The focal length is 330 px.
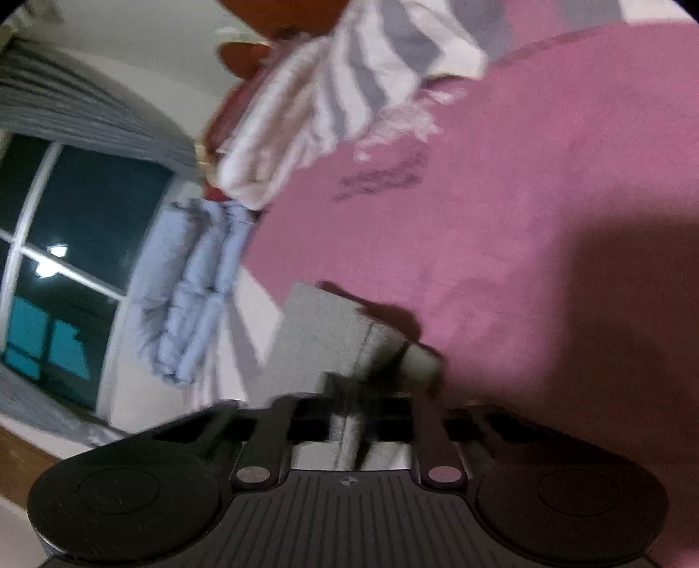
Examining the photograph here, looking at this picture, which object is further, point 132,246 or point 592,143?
point 132,246

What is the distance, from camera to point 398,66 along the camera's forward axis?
25.2 cm

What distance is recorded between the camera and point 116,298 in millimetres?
1406

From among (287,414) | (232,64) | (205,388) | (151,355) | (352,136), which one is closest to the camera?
(287,414)

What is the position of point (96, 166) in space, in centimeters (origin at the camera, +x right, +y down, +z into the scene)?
(-138.0, -73.2, 122.3)

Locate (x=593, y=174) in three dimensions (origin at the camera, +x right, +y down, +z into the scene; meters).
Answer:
(0.095, -0.050, 0.094)

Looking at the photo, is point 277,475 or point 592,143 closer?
point 277,475

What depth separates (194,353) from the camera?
77.0 centimetres

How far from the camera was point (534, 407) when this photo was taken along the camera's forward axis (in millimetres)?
90

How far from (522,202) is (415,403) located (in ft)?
0.311

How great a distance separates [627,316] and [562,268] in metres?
0.031

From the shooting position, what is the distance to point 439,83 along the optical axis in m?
0.224

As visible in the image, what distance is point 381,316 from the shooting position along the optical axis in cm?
17.4

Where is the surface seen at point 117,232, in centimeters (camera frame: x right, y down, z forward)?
(-124.3, -37.0, 135.7)

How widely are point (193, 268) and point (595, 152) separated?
81.8 cm

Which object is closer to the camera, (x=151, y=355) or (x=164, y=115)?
(x=151, y=355)

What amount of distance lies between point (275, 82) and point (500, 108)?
680 mm

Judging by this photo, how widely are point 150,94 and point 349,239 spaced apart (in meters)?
1.768

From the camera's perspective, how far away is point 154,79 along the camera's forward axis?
117.8 centimetres

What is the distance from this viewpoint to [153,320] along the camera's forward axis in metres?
0.740

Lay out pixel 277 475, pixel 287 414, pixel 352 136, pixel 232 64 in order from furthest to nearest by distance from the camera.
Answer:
pixel 232 64, pixel 352 136, pixel 287 414, pixel 277 475

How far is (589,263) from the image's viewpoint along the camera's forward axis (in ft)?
0.293

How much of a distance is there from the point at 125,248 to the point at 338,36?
1592 millimetres
